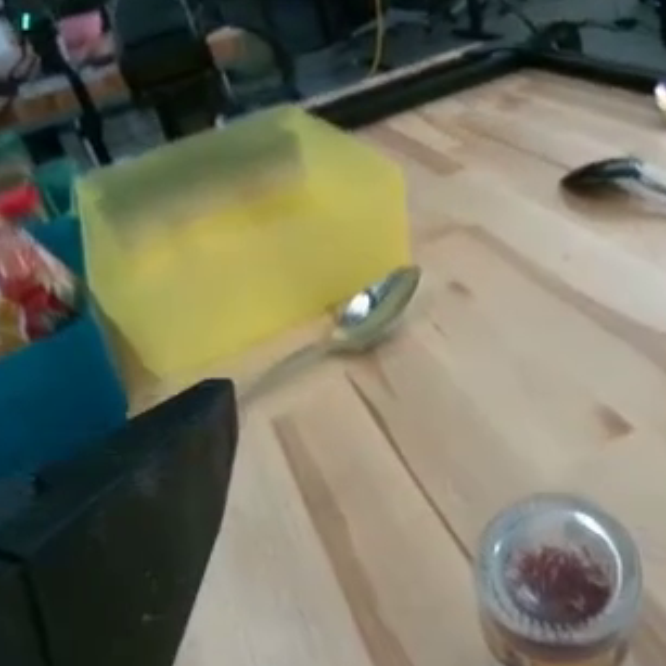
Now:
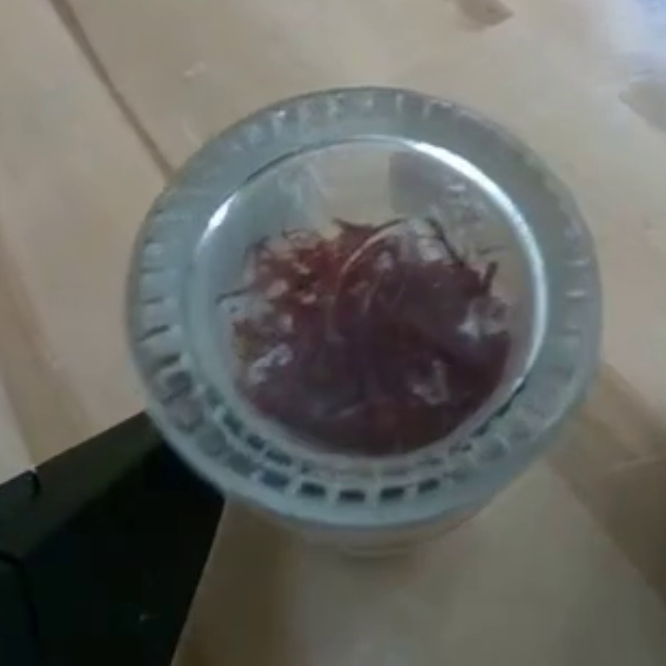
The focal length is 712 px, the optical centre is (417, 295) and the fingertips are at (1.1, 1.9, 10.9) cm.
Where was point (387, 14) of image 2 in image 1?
[562, 428]
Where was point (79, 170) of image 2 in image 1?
[392, 513]
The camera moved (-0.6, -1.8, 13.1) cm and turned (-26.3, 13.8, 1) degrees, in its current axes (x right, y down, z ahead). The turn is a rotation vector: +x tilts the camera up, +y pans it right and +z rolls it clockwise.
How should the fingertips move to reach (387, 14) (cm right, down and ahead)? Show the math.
In image 1: (562, 428)
Lens distortion: small
With the camera's turn undone = (562, 428) rotated by (26.3, -13.8, -1) degrees = (386, 93)
Disparity in y = 93 − 14 = 79 px
Pixels from centre = 93 − 295 = -202 px
Depth = (focal length × move down − pixels from centre × move ahead) / disparity = (712 × (-1.8) − (-202) × 13.1) / 79 = (-1281.6 − (-2646.2)) / 79 = 1364.6 / 79 = 17.3 cm
Right of the camera = (x − centre x) × depth / focal length = (387 − 417) × 17.3 / 712 = -0.7 cm
Down from the camera = (y − centre y) × depth / focal length = (14 − 295) × 17.3 / 712 = -6.8 cm
From the fingertips = (right, down, depth) − fingertips = (-0.7, -6.8, 17.3) − (1.1, 1.9, 10.9) = (-1.8, -8.7, 6.4) cm
Between the fingers? no
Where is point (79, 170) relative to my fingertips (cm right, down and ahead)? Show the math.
In image 1: (392, 513)
Lens distortion: small
With the camera's turn undone = (392, 513) rotated by (26.3, -13.8, -1) degrees = (217, 181)
Disparity in x = 217 − 79 = 138 px
Pixels from centre = 217 − 417 = -200 px
Depth = (focal length × move right − pixels from centre × move ahead) / disparity = (712 × (-0.6) − (-200) × 13.1) / 138 = (-427.2 − (-2620)) / 138 = 2192.8 / 138 = 15.9 cm
Right of the camera = (x − centre x) × depth / focal length = (79 − 417) × 15.9 / 712 = -7.5 cm
Down from the camera = (y − centre y) × depth / focal length = (170 − 295) × 15.9 / 712 = -2.8 cm
From the fingertips = (right, down, depth) − fingertips = (-7.5, -2.8, 15.9) − (1.1, 1.9, 10.9) = (-8.6, -4.7, 5.0) cm
Between the fingers? no
